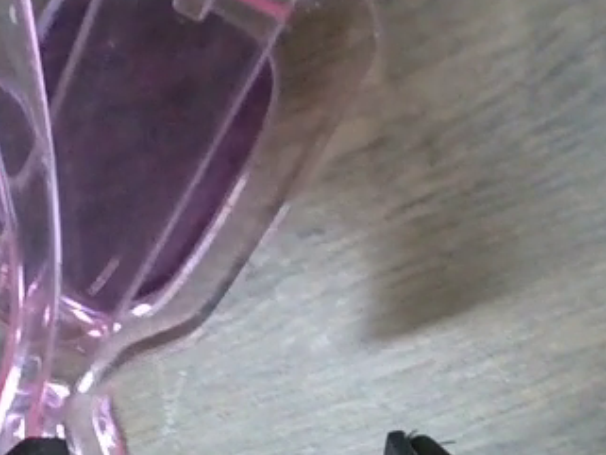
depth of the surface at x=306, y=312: 11 cm.
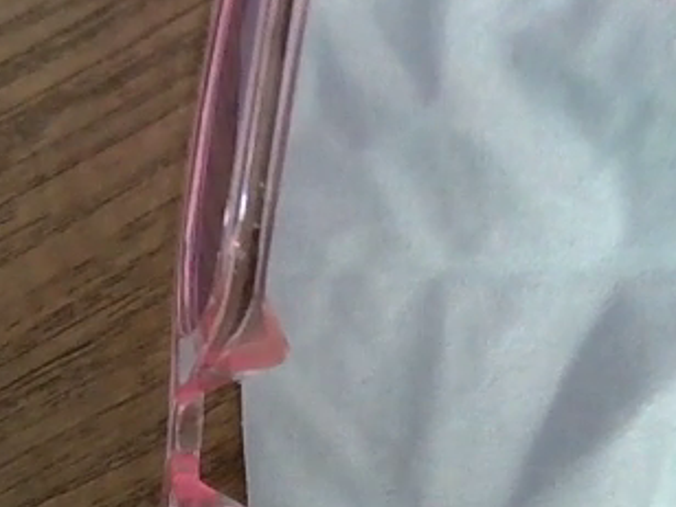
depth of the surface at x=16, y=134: 12 cm.
